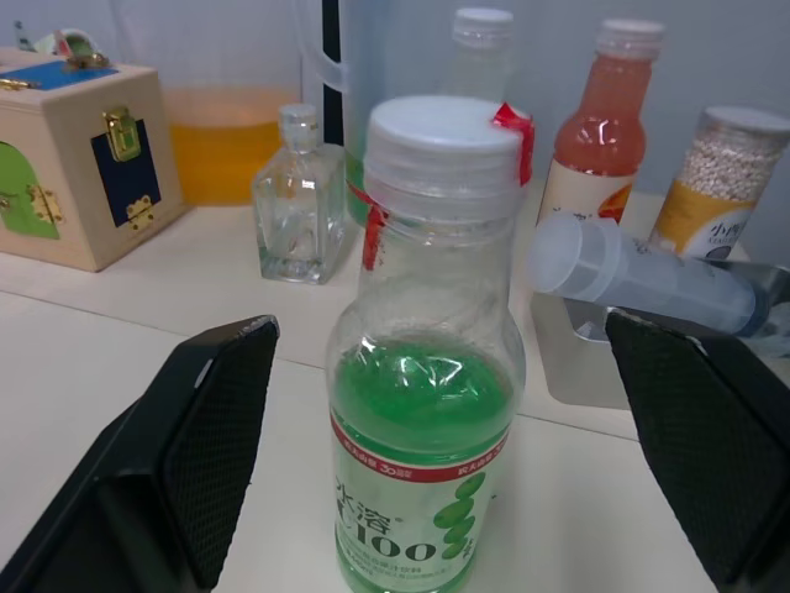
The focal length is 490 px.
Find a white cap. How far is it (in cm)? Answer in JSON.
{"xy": [440, 163], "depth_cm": 10.2}
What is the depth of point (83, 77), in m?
0.364
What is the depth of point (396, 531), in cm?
16.5
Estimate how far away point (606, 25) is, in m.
0.308
